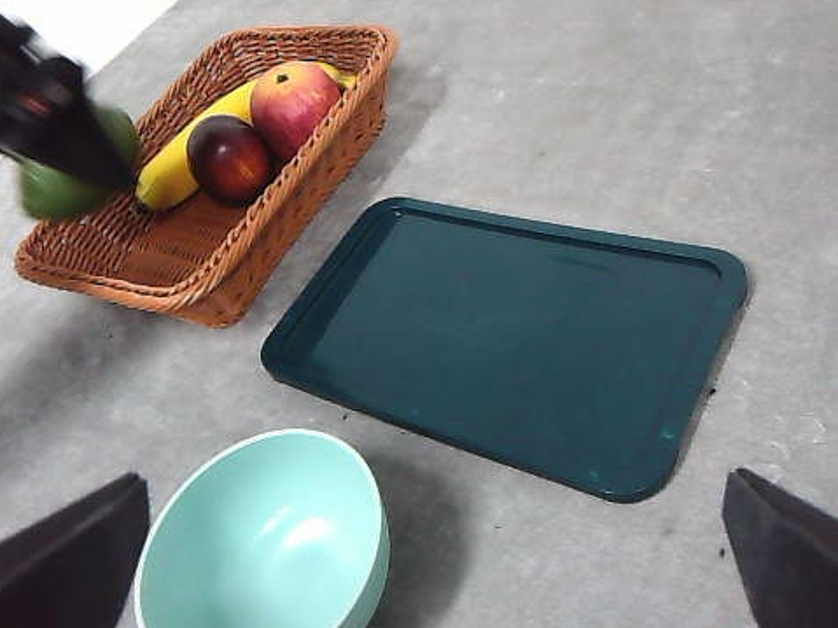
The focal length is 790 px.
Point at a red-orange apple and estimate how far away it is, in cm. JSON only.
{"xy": [294, 102], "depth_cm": 56.2}
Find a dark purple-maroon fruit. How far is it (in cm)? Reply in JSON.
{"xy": [228, 156], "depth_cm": 56.5}
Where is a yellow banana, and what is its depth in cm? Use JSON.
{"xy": [177, 156], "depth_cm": 59.2}
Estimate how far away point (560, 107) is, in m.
0.587
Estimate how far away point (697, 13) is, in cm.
61.4
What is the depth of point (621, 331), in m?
0.436
